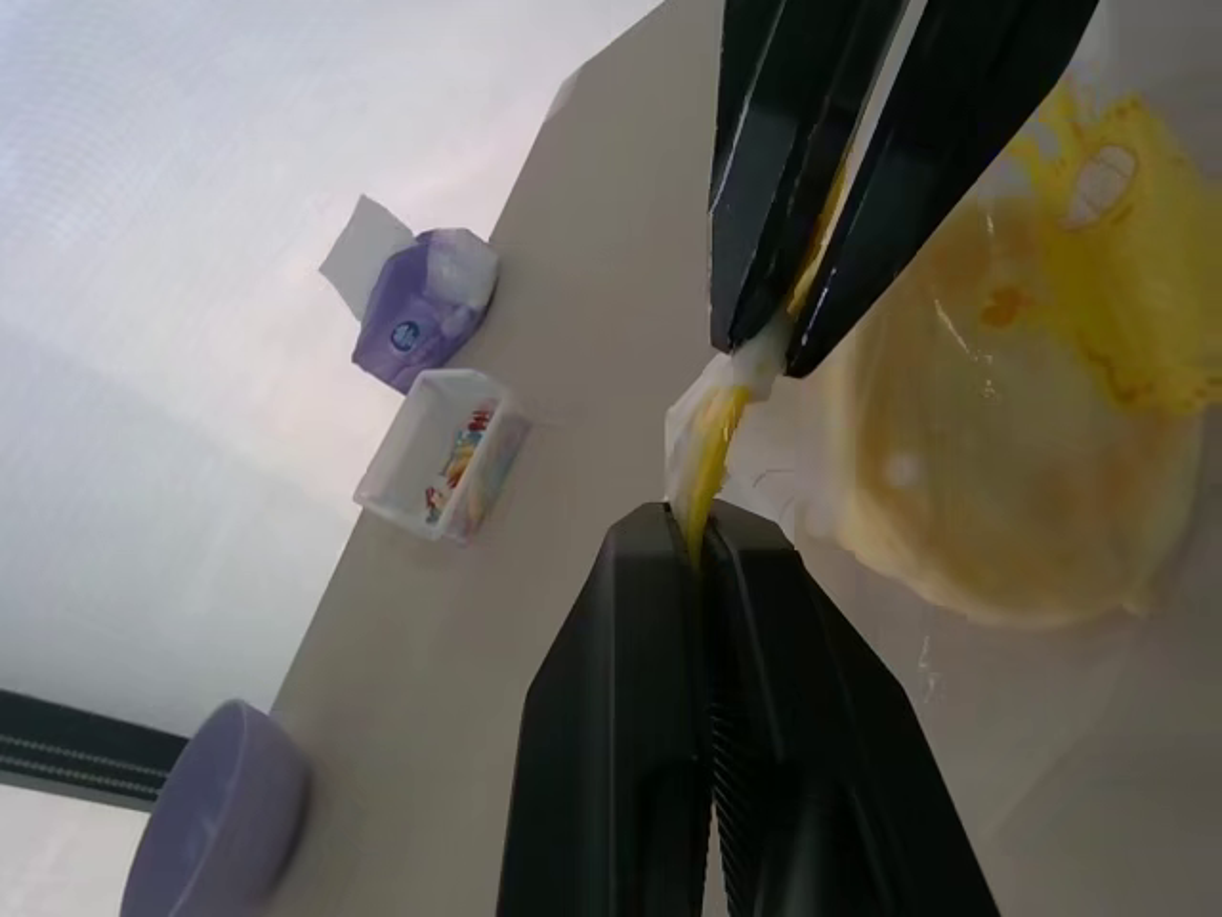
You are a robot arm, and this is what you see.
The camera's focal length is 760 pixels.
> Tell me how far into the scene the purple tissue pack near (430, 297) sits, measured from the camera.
approx. 62.0 centimeters
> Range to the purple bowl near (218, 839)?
approx. 41.2 centimeters
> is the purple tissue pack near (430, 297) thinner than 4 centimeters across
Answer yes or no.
no
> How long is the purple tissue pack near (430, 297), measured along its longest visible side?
approx. 14.7 centimeters
